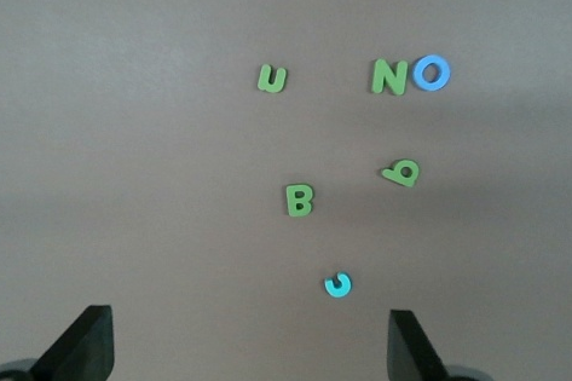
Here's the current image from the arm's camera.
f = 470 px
[request] Project the fingertip-to-teal-green letter seen at 267,84 vector onto the approach axis: how long is it?
[reply] ~292 millimetres
[request] From the fingertips, how far forward (along the gripper axis) is the small green letter seen at 299,195?
[reply] ~303 millimetres
[request] Does the hand have to go higher or lower in its camera image to point at the teal-green letter seen at 267,84?
[reply] Up
[request] I need to line up with the small green letter seen at 299,195. How far sideways?
[reply] Right by 28 millimetres
